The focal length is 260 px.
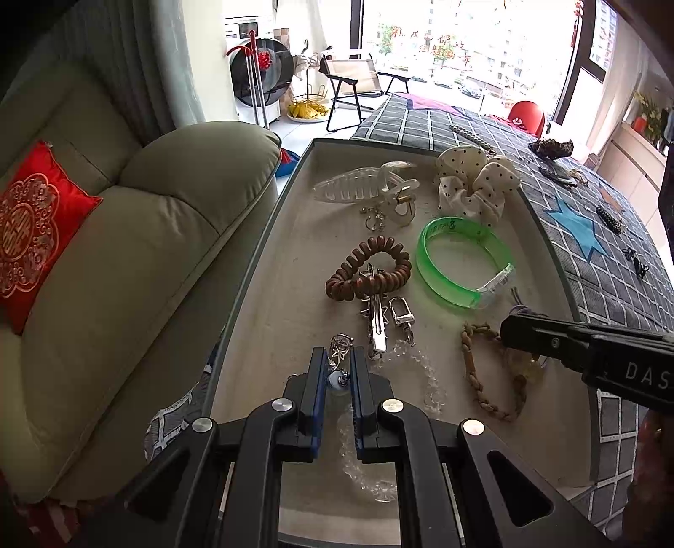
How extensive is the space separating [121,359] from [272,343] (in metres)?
0.351

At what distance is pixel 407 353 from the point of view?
0.138 meters

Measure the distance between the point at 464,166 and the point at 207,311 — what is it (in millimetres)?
445

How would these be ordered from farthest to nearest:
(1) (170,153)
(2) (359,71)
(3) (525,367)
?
(2) (359,71) > (1) (170,153) > (3) (525,367)

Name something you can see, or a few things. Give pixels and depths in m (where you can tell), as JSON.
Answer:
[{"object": "clear bead bracelet", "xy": [430, 379]}, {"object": "shallow beige tray", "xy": [270, 270], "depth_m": 0.155}, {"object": "brown coil tie", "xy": [367, 270]}, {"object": "beige sofa", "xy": [125, 252], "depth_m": 0.301}, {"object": "braided tan bracelet", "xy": [493, 379]}, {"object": "silver hair clip", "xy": [377, 325], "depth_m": 0.139}]

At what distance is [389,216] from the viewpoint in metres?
0.193

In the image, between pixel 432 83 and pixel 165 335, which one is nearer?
pixel 165 335

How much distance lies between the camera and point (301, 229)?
19.1 cm

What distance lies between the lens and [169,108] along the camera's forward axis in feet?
1.667

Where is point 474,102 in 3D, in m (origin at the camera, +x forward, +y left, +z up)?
(1.497, -1.095, 1.509)

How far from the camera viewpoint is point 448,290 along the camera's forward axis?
15.3cm

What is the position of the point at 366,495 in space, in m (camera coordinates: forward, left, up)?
(0.096, -0.013, -0.100)

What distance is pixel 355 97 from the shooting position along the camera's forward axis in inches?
44.38

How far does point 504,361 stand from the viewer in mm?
133

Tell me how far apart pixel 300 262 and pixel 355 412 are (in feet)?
0.377

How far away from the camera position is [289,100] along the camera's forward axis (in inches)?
63.68

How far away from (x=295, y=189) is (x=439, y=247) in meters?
0.118

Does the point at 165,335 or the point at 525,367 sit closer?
the point at 525,367
